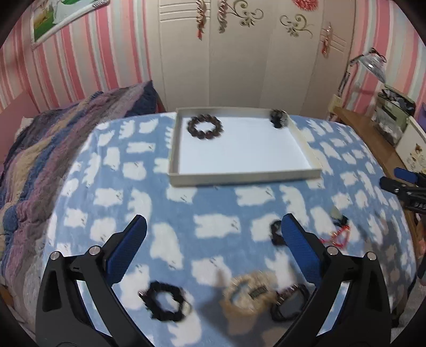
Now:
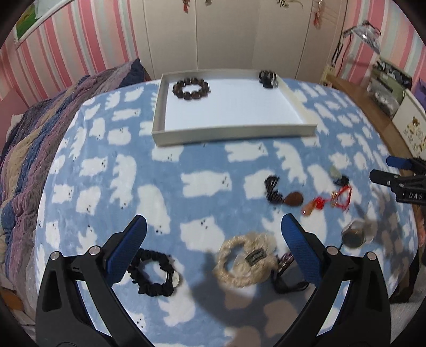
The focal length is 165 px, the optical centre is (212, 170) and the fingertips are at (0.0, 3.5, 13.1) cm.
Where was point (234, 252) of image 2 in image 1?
[239, 288]
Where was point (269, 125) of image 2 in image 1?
[277, 172]
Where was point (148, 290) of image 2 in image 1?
[160, 316]
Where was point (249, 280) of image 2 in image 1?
[251, 311]
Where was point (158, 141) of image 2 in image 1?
[172, 181]
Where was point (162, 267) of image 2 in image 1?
[174, 298]
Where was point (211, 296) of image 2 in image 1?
[216, 323]
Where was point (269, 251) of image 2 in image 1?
[270, 287]
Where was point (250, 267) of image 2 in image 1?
[253, 301]
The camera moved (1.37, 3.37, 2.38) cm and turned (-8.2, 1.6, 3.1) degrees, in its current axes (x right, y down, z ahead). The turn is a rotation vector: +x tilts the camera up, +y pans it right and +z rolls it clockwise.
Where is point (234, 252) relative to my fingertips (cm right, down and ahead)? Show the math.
In image 1: (239, 288)
Lens distortion: too large to triangulate
Depth by eye ≈ 19.8 cm
Right of the camera ≈ 2.9 cm
Down from the camera ≈ 10.9 cm
From the fingertips = (right, down, depth) - fingertips = (2.9, 10.9, 19.8) - (0.0, 3.5, 13.1) = (2.9, 7.4, 6.7) cm
If I closed now, would that point be between the fingertips? no
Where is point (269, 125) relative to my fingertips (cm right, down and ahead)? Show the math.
In image 1: (277, 172)
Lens distortion: too large to triangulate
Depth by eye ≈ 27.7 cm
Right of the camera ≈ 10.2 cm
Down from the camera ≈ -8.0 cm
From the fingertips = (right, down, depth) - fingertips = (10.2, -8.0, 27.7) - (0.0, 3.5, 13.1) = (10.2, -11.5, 14.6) cm
If I closed now, would that point be between the fingertips? no
